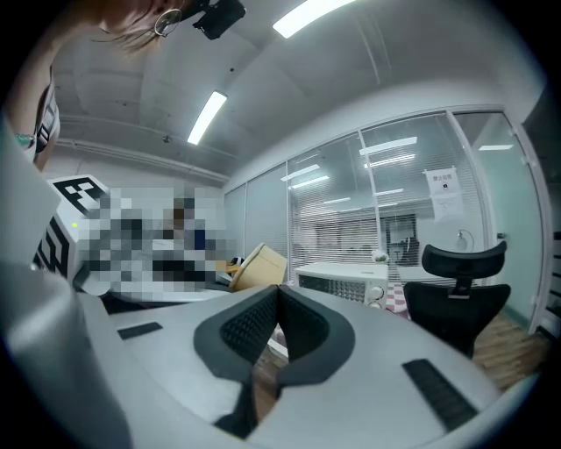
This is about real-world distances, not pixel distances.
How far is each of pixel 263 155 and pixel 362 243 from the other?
2.230 metres

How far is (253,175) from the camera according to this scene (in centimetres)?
248.6

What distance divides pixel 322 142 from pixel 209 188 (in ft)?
9.783

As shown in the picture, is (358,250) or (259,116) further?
(259,116)

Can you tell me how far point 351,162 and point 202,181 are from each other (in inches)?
135.15

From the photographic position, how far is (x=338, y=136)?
1389 millimetres

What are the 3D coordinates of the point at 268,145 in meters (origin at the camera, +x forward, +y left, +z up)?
(2.308, 0.236, 1.488)

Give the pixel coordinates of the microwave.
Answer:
(344, 281)

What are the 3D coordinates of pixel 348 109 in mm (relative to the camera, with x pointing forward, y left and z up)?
(1313, -890, 1505)

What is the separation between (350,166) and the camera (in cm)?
130.4

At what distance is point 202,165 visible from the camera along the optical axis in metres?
2.970

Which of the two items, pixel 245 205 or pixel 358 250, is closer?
pixel 358 250

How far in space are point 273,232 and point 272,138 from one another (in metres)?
1.761

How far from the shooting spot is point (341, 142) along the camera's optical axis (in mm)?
1379

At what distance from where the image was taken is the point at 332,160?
1449 millimetres

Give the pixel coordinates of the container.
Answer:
(260, 265)

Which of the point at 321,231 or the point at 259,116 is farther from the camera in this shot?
the point at 259,116

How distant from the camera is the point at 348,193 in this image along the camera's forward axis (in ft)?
4.273

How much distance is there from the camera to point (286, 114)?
6.745 feet
